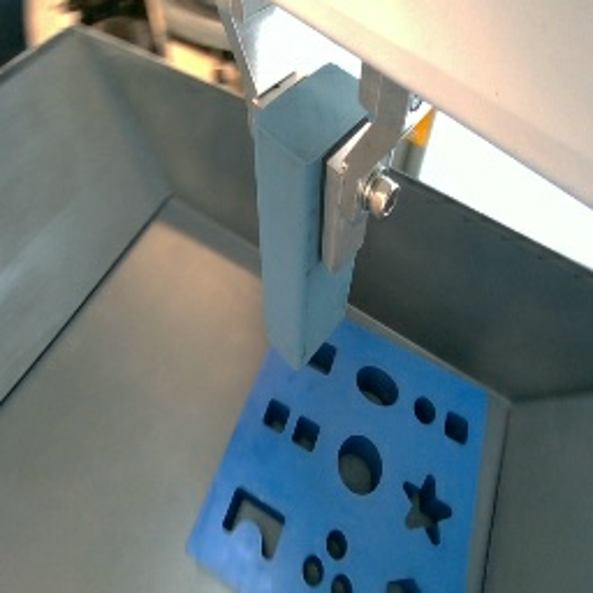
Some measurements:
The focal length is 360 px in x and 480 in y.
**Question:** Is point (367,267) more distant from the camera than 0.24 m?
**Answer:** Yes.

